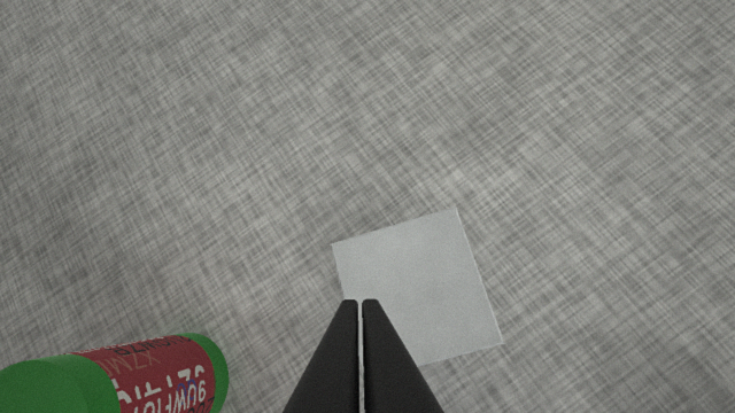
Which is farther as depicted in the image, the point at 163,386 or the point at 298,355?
the point at 298,355

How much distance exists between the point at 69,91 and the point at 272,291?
25.2 cm

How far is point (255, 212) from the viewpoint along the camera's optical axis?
24.7 centimetres

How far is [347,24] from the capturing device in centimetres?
27.2

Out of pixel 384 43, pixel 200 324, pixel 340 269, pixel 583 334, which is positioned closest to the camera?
pixel 340 269

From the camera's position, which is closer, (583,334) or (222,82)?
(583,334)

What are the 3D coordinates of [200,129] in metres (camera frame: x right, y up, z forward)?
(-0.128, 0.059, 0.270)

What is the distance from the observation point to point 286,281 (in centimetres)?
23.2

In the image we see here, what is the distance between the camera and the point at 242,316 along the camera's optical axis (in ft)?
0.758

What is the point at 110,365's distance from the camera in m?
0.154

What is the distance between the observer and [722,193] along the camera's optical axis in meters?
0.206

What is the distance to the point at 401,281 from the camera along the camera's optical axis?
160 millimetres

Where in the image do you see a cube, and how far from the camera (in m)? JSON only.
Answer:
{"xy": [420, 286], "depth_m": 0.158}

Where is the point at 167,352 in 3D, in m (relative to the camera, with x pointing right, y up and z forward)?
(-0.107, -0.078, 0.188)

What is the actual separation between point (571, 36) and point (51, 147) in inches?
15.97

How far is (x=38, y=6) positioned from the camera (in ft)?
1.072

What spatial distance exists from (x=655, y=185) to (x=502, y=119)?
0.320 ft

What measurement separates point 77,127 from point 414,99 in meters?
0.272
